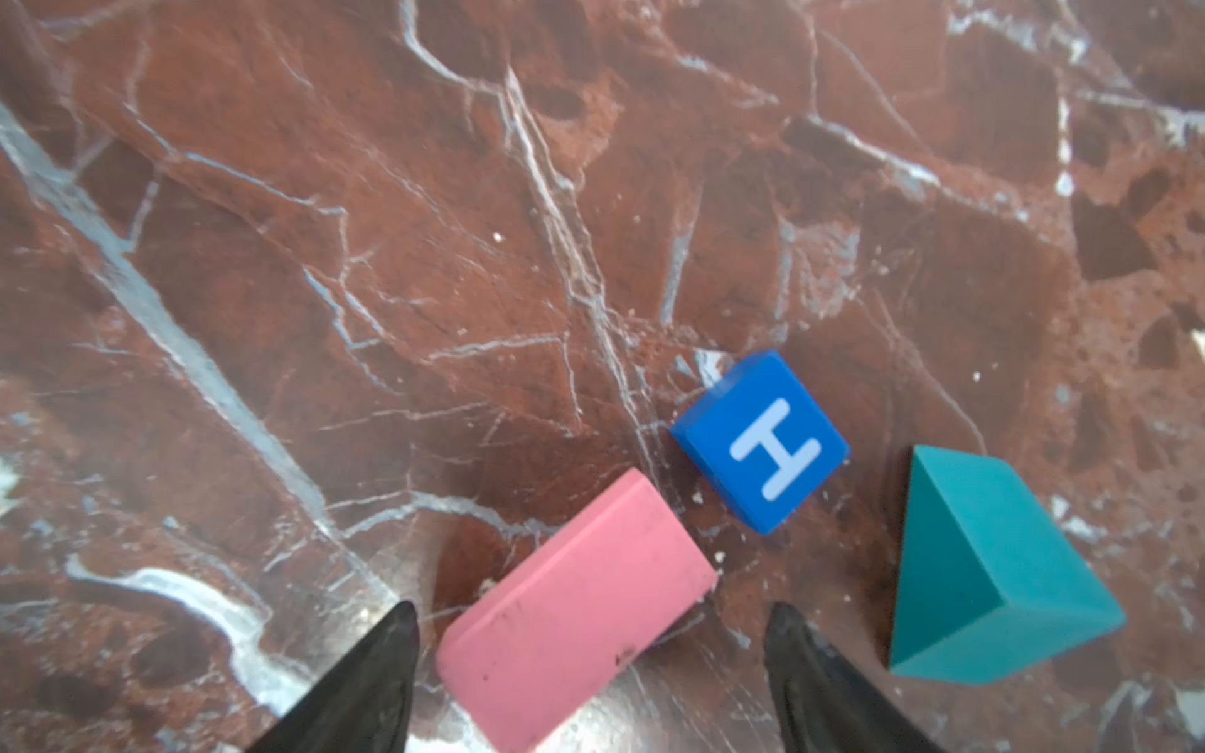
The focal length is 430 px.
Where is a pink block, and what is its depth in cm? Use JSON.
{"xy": [573, 606], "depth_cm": 9.6}
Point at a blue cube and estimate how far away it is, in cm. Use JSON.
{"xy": [760, 443], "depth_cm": 10.1}
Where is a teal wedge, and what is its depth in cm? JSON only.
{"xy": [990, 573], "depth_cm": 9.6}
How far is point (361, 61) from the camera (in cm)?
11.1
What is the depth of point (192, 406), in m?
0.10
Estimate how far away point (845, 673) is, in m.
0.07
